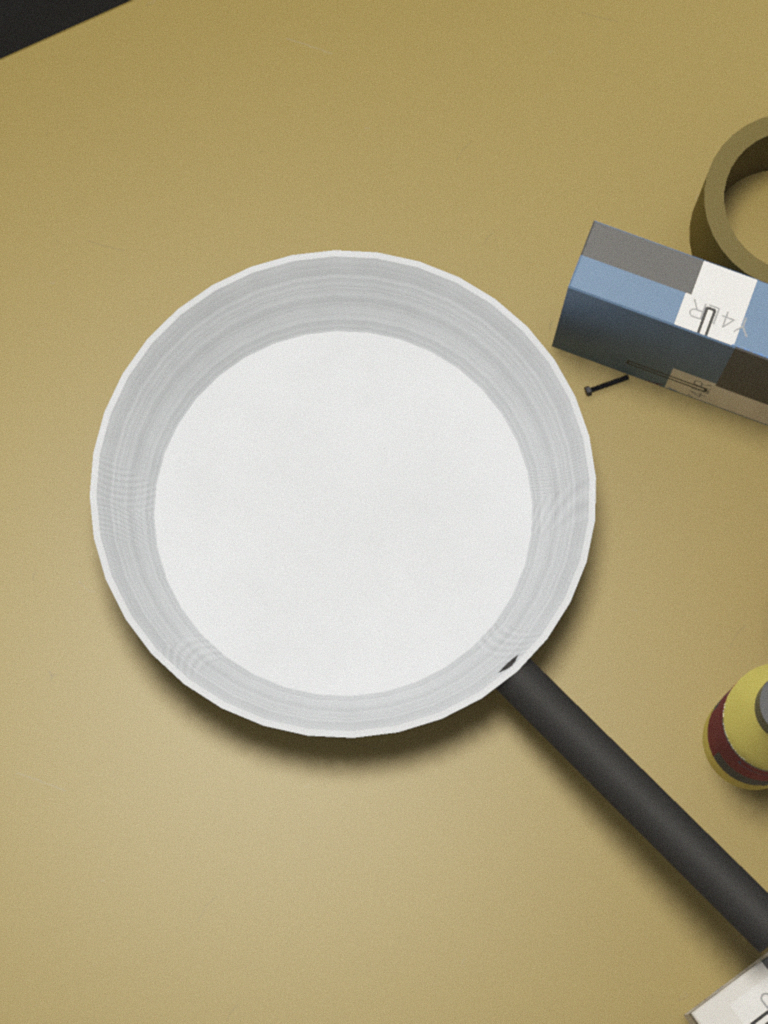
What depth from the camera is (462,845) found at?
1.03 metres

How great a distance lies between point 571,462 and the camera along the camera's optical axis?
104.5 cm

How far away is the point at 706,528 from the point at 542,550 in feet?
0.28

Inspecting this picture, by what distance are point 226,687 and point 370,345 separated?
194mm

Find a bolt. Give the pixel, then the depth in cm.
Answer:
(604, 385), 108.9 cm

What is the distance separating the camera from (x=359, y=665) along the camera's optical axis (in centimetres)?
104.8

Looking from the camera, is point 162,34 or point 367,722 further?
point 162,34

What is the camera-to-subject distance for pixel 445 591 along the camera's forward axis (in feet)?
3.47

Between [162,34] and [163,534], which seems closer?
[163,534]

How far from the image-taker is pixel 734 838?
3.393 ft

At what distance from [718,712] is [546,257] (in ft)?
0.84

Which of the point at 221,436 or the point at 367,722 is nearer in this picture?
the point at 367,722

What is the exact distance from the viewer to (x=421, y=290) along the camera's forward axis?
42.03 inches

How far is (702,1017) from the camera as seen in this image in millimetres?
987

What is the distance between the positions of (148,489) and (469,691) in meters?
0.19

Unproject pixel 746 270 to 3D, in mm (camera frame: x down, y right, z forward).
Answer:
(-118, 177, 1058)

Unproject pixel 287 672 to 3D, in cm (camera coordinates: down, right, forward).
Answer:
(7.7, -4.7, 104.7)

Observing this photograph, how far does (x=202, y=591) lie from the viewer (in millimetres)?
1057
